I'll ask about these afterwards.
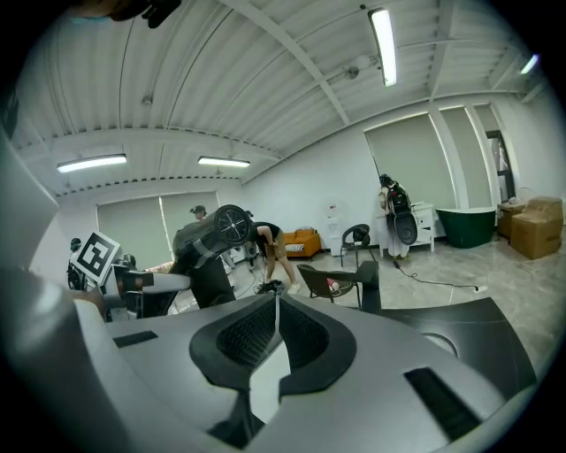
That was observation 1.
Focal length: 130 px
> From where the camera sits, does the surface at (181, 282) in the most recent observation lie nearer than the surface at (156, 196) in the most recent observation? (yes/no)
Yes.
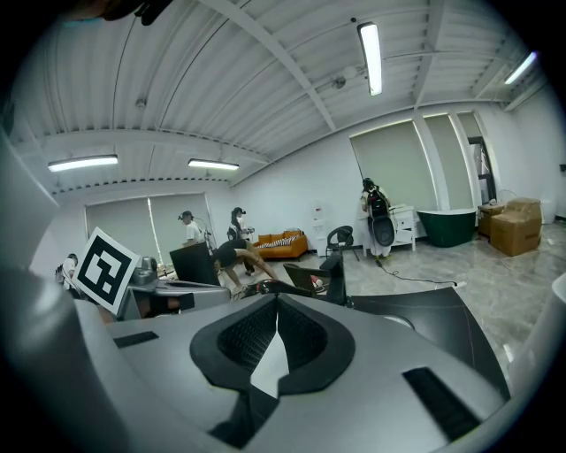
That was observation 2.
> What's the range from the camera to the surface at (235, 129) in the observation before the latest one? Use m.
2.05m.
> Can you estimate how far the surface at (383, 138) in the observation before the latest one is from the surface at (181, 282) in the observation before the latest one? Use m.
3.56m.
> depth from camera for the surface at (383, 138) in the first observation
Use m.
2.06m.
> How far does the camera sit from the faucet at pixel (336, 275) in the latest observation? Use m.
0.38m.
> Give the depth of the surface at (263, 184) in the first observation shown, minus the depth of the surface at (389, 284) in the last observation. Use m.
2.76m.
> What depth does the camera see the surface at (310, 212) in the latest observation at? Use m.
3.29m.
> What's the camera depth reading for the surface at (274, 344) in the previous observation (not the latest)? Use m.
0.33m.
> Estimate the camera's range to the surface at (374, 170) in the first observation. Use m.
2.29m.
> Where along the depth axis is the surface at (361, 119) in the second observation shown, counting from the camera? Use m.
2.06m.
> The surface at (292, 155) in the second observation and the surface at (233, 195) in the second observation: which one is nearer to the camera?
The surface at (292, 155) in the second observation.
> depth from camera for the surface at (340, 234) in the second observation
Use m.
2.29m.
